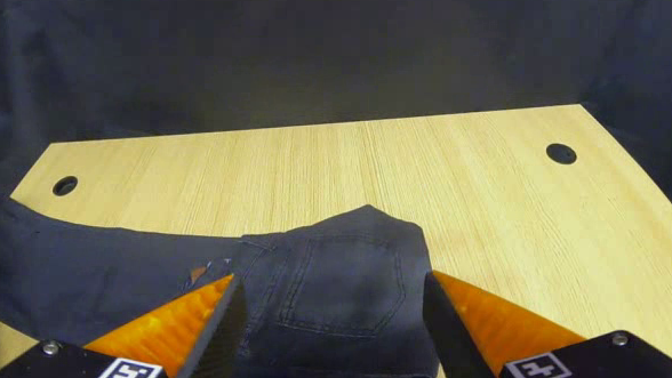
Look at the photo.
> Is it the surface at <525, 337> or the surface at <422, 143> that's farther from the camera?
the surface at <422, 143>
> Which is farther out, the folded waist at <335, 303> or the surface at <278, 87>?
the surface at <278, 87>
> Of the surface at <197, 22> and the surface at <528, 93>, which sits deeper in the scene?
the surface at <528, 93>
